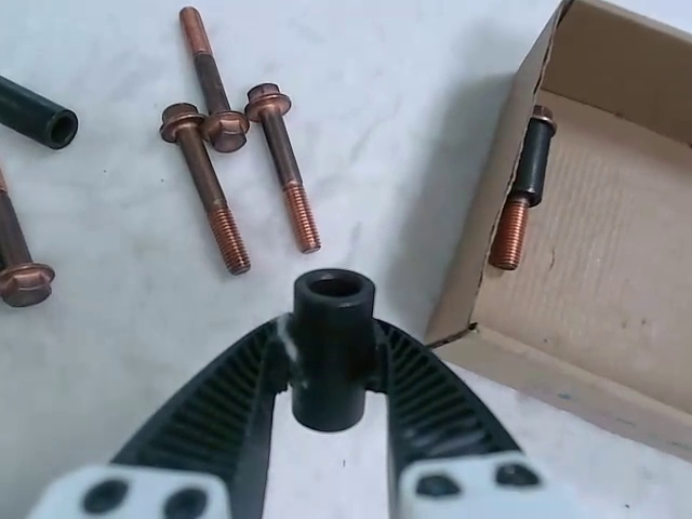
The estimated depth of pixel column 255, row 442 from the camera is 0.09 m.
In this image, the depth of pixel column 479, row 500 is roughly 0.07 m.
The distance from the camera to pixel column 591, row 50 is 0.21 m.
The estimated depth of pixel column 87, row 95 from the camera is 0.22 m.
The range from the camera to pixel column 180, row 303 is 0.20 m.
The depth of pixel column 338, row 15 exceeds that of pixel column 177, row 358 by 0.06 m.
